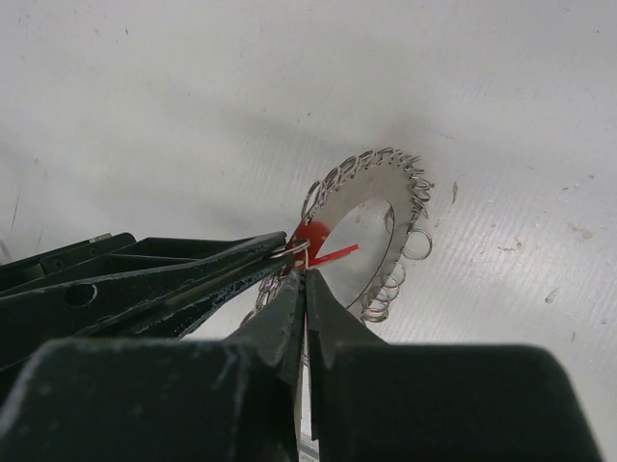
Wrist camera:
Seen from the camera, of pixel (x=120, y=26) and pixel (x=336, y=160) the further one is pixel (x=120, y=26).
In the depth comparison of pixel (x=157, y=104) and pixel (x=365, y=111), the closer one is pixel (x=365, y=111).
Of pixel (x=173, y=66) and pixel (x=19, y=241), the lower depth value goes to pixel (x=173, y=66).
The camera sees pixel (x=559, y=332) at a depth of 25.8cm.
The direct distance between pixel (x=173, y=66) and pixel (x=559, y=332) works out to 37.3cm.
